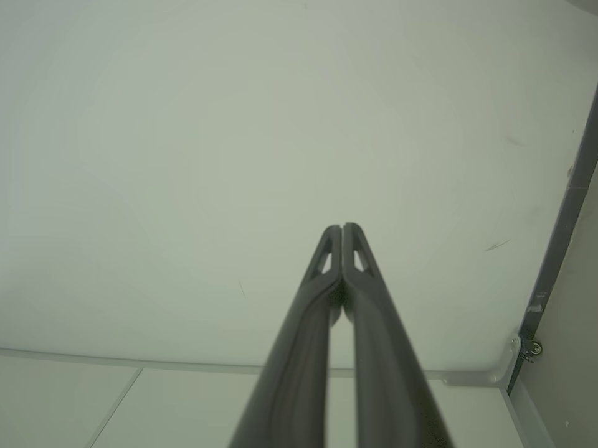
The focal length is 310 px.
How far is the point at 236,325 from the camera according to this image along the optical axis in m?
0.993

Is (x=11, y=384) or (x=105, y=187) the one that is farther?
(x=11, y=384)

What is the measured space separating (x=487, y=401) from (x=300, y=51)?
1.114 m

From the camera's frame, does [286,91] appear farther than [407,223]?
No

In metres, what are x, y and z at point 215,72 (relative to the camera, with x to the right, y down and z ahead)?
(-0.170, -0.311, 0.673)

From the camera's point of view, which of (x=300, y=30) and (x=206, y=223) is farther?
(x=206, y=223)

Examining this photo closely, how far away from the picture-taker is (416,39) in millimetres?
596

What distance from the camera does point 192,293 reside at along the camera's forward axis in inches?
37.59

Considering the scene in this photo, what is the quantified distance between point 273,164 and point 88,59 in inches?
17.01

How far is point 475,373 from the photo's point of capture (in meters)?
0.964

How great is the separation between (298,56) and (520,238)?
69.2 cm

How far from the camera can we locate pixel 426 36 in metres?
0.592

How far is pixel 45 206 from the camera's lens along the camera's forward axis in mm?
875

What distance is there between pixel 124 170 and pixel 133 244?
0.723ft

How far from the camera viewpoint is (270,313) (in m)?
0.951

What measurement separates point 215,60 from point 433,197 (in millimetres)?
566

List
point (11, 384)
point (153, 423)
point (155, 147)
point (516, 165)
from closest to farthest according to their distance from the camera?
point (516, 165)
point (155, 147)
point (153, 423)
point (11, 384)

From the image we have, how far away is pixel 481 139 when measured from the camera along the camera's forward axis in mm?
657

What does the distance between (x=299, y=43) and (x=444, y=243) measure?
57.8 centimetres

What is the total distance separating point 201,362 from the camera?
109.3 cm

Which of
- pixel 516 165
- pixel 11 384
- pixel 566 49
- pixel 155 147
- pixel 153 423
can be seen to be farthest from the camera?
pixel 11 384

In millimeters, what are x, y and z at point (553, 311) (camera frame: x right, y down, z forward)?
(710, 242, 772)

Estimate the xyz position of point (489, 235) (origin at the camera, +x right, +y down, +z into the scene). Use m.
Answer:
(0.495, 0.028, 0.755)
